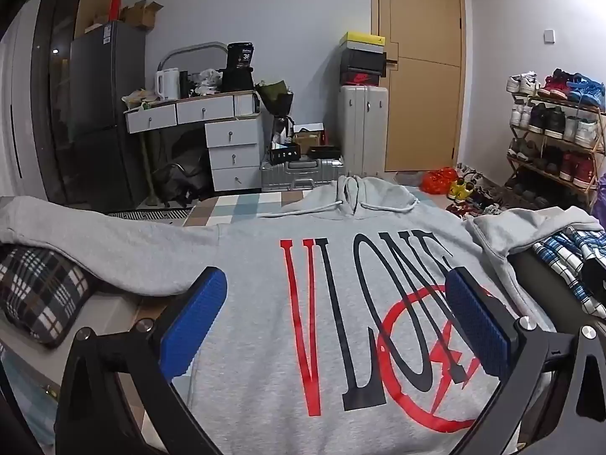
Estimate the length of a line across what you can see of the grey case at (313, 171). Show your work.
True size ≈ 41.4 cm
Edge pixels: (261, 175), (344, 170)
Size in pixels = √((344 - 261)² + (175 - 170)²) = 83 px
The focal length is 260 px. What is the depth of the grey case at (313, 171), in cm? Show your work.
Distance from the camera = focal length × true size / size in pixels = 260 × 41.4 / 83 = 129.7 cm
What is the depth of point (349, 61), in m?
1.35
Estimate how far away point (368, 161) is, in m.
1.50
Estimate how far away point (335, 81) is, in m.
1.66
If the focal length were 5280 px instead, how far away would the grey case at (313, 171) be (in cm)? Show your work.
Distance from the camera = focal length × true size / size in pixels = 5280 × 41.4 / 83 = 2633.6 cm
